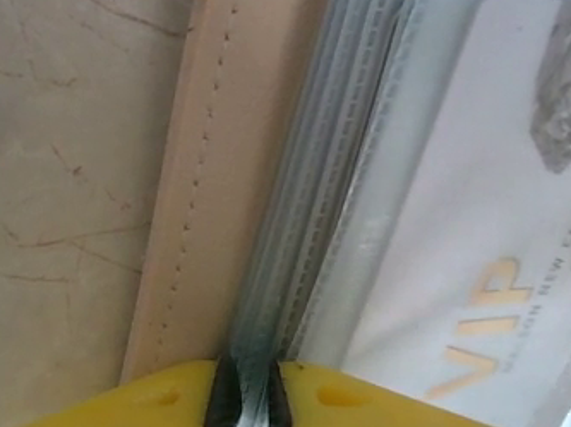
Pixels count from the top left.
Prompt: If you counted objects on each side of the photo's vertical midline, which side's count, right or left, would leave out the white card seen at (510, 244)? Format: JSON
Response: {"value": "left"}

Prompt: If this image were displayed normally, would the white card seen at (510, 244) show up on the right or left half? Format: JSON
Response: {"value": "right"}

